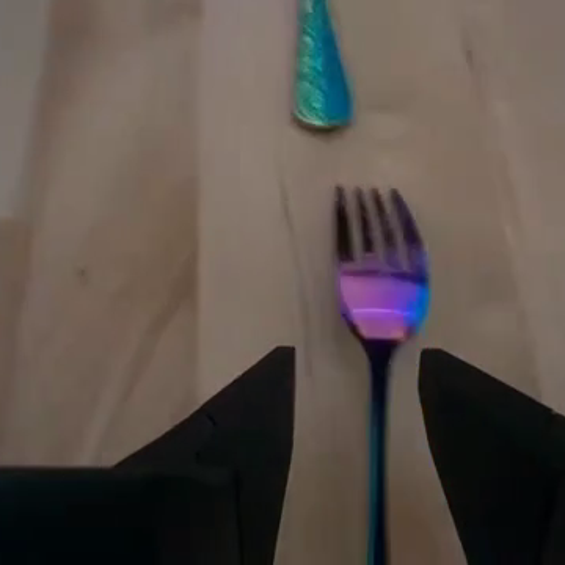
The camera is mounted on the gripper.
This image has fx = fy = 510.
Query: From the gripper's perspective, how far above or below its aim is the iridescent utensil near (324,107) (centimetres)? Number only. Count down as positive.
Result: -5.4
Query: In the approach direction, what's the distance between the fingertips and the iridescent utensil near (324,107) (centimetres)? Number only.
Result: 7.8
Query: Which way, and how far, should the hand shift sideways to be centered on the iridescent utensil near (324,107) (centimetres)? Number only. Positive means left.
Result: 0.9
